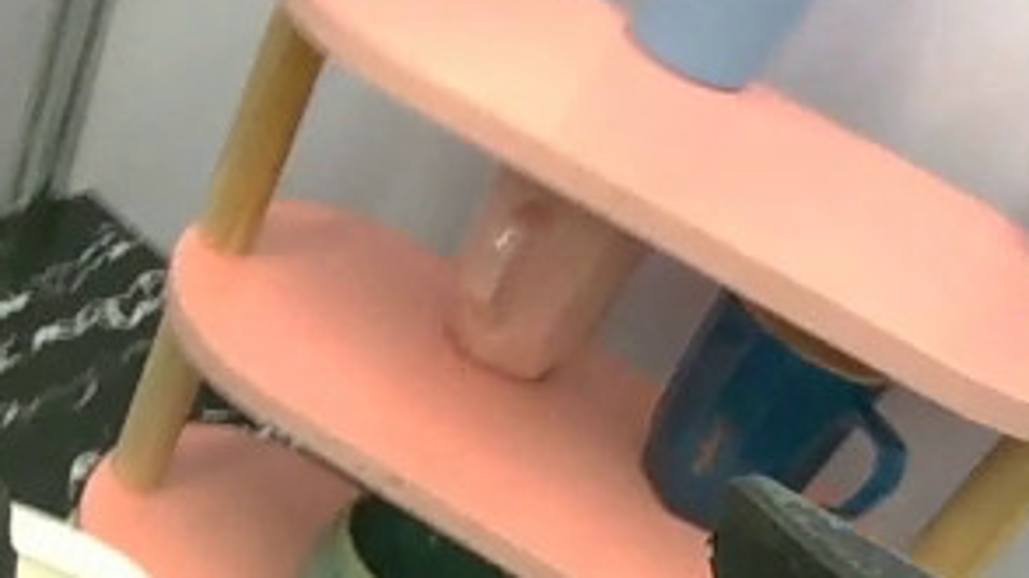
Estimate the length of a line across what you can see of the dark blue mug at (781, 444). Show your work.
True span ~ 10.9 cm
Endpoints: (666, 387), (885, 496)
Span in pixels = sqrt((885 - 666)**2 + (496 - 387)**2) = 245 px
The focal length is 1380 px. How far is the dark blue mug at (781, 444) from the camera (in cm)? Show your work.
Depth = focal length * true span / span in pixels = 1380 * 10.9 / 245 = 61.4 cm
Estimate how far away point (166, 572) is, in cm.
72.0
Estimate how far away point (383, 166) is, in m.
0.859
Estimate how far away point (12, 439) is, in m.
0.796
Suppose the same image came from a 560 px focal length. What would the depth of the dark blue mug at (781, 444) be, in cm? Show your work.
Depth = focal length * true span / span in pixels = 560 * 10.9 / 245 = 24.9 cm
